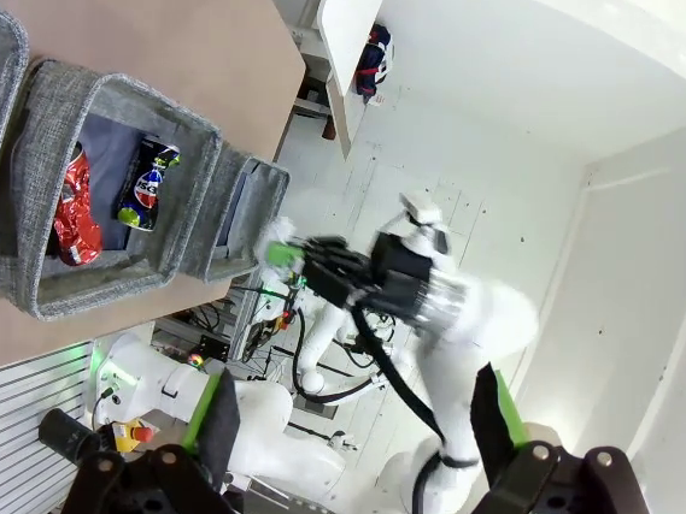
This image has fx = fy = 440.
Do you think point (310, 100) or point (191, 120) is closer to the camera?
Looking at point (310, 100) and point (191, 120), the camera sits closer to point (191, 120).

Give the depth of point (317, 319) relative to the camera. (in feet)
In camera coordinates, point (317, 319) has a depth of 6.7 ft.

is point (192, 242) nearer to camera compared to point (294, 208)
Yep

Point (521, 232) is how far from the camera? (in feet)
Point (521, 232) is at a depth of 11.7 ft.

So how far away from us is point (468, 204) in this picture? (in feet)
Point (468, 204) is at a depth of 11.8 ft.

